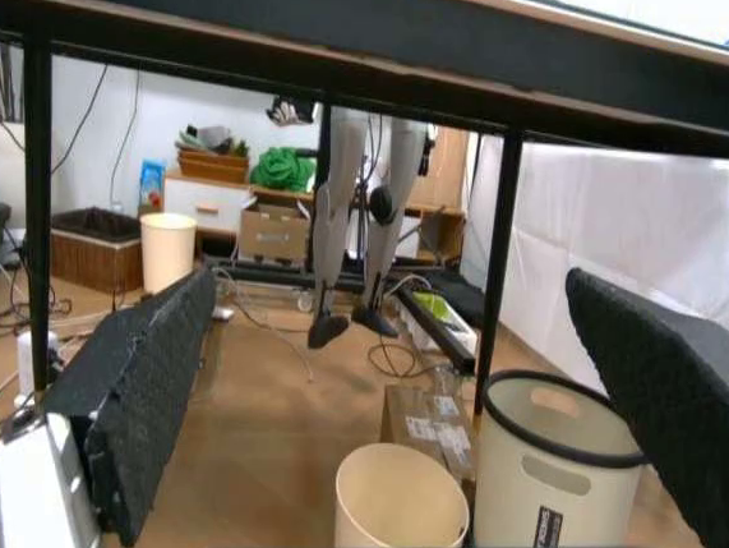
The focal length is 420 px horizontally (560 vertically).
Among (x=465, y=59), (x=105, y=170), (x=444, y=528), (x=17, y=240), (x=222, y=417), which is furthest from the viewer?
(x=105, y=170)

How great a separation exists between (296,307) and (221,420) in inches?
34.93

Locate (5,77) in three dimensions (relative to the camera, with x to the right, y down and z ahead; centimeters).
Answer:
(-185.8, -76.3, 203.9)

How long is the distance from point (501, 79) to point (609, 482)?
41.7 centimetres

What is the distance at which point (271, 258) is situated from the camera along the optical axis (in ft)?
7.219

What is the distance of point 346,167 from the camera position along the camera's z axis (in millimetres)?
1194

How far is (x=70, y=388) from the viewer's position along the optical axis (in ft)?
0.234

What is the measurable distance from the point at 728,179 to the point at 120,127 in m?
2.781

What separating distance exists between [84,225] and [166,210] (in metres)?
0.395

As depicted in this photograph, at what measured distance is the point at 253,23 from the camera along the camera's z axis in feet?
0.942

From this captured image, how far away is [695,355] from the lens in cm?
8.0

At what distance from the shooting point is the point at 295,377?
4.972 ft

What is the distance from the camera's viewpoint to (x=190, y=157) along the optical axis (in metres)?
2.217

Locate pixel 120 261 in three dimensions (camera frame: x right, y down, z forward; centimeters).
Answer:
(-109.7, -4.4, 180.8)

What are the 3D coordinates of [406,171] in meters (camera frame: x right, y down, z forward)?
(0.138, -0.251, 1.349)

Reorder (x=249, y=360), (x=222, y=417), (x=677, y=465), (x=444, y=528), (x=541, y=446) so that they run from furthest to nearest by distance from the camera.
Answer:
(x=249, y=360) > (x=222, y=417) > (x=444, y=528) > (x=541, y=446) > (x=677, y=465)

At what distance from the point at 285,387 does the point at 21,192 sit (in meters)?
1.627

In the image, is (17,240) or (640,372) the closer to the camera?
(640,372)

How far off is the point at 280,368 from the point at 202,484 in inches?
21.97

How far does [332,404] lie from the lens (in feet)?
4.615

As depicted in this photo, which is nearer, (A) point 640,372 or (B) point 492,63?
(A) point 640,372

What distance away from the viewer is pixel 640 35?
0.324 meters

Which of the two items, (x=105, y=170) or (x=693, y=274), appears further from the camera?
(x=105, y=170)
